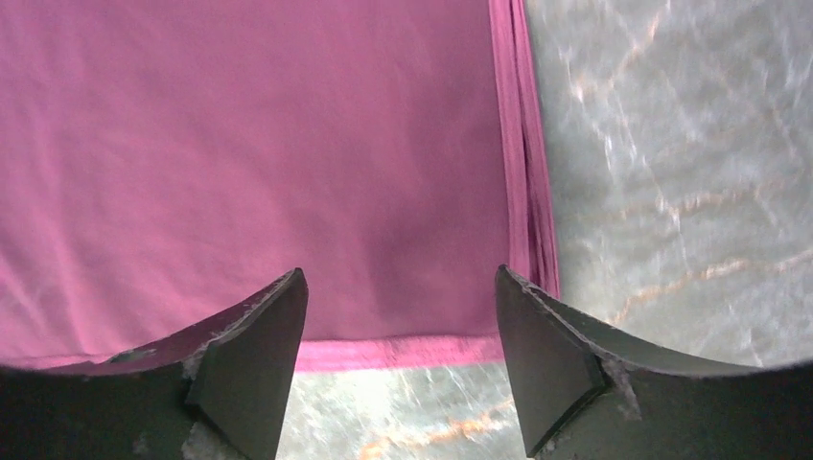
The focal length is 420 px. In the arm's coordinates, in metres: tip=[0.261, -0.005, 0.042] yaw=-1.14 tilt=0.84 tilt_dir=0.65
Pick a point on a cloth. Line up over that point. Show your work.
Cloth: at (246, 139)
Where the gripper would land: (418, 264)
Offset right in the image: about -0.081 m
Offset up in the image: about 0.056 m
Image right, in the arm's axes = (cos(yaw), sin(yaw)) = (cos(-1.14), sin(-1.14)) = (0.418, -0.909)
Image up, in the arm's axes = (-sin(yaw), cos(yaw)) = (0.909, 0.418)
Move = offset right * image right + offset up * image up = -0.081 * (0.418, -0.909) + 0.056 * (0.909, 0.418) = (0.017, 0.097) m
Goal = tip + move = (0.261, -0.005) + (0.017, 0.097) = (0.278, 0.092) m
Length of the move = sqrt(0.017^2 + 0.097^2) = 0.098 m
Lined up before the move (within 0.02 m)? 0.098 >= 0.02, so no
